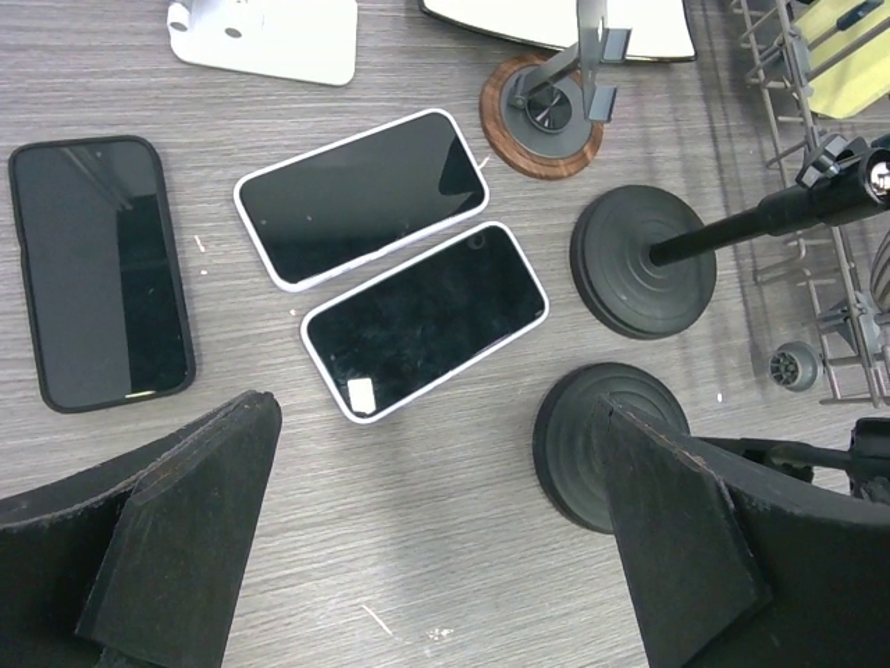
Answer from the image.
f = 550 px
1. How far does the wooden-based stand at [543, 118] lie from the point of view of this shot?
0.376 meters
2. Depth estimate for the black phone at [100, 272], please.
0.297 meters
